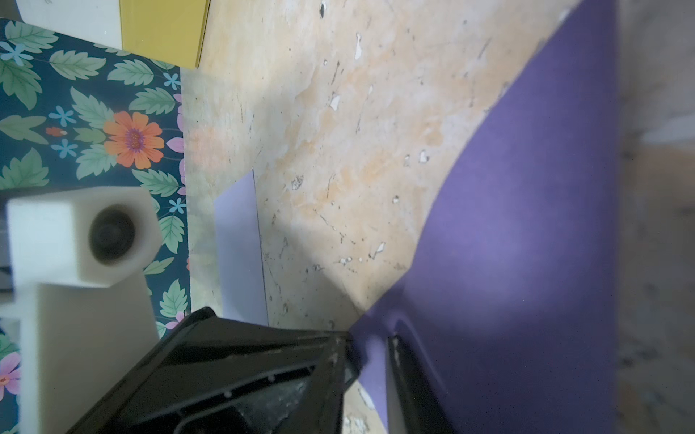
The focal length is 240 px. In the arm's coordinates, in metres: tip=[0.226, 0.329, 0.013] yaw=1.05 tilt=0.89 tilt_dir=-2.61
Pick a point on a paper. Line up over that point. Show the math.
Paper: pixel (527, 225)
Going straight down, the gripper lands at: (375, 340)
Error right in the picture ≈ 0.052 m
Error up in the picture ≈ 0.050 m
Picture right, in the arm's axes = (cos(yaw), sin(yaw)) = (cos(1.05), sin(1.05)) = (0.498, 0.867)
Picture up, in the arm's axes = (-sin(yaw), cos(yaw)) = (-0.867, 0.498)
Move = error right * picture right + error up * picture up = 0.052 * (0.498, 0.867) + 0.050 * (-0.867, 0.498) = (-0.017, 0.070) m
Target = tip + move = (0.226, 0.329) + (-0.017, 0.070) = (0.209, 0.399) m
Length of the move = sqrt((-0.017)^2 + 0.070^2) = 0.072 m
Lined up already (within 0.02 m)? 0.072 >= 0.02, so no
